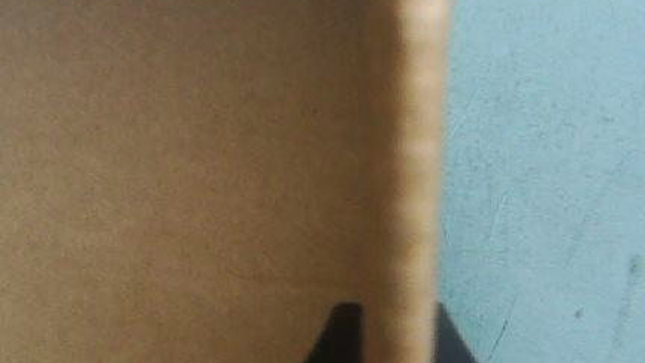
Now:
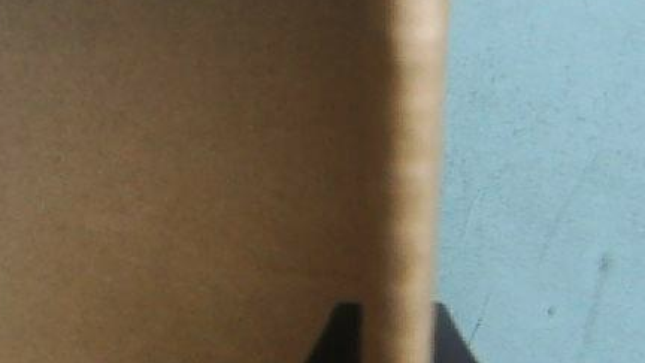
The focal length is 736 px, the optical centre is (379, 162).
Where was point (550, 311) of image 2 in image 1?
[577, 314]
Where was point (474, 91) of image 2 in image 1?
[497, 95]
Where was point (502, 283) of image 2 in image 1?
[528, 285]
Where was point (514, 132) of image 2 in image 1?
[539, 134]
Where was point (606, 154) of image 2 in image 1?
[634, 155]
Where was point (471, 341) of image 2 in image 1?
[497, 343]
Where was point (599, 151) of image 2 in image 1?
[627, 152]
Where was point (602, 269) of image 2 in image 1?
[631, 271]
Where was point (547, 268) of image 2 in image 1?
[574, 270]
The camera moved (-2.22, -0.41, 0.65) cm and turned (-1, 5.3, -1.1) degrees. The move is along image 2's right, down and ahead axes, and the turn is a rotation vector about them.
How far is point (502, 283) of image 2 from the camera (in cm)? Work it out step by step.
Match in image 1: (528, 285)
Lens distortion: small
Corrected for the turn = (528, 285) rotated by (1, -5.3, 1.1) degrees = (456, 272)
Parallax in x = 456 - 502 = -46 px
Pixels from centre = 456 - 379 = 77 px
Depth = (focal length * move right - pixels from centre * move ahead) / parallax = (736 * (-2.22) - 77 * 0.65) / (-46) = (-1633.92 - 50.05) / (-46) = -1683.97 / (-46) = 36.6 cm
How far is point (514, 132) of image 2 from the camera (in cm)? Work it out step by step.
Match in image 1: (539, 134)
Lens distortion: small
Corrected for the turn = (539, 134) rotated by (1, -5.3, 1.1) degrees = (470, 124)
Parallax in x = 470 - 514 = -44 px
Pixels from centre = 470 - 379 = 91 px
Depth = (focal length * move right - pixels from centre * move ahead) / parallax = (736 * (-2.22) - 91 * 0.65) / (-44) = (-1633.92 - 59.15) / (-44) = -1693.07 / (-44) = 38.5 cm
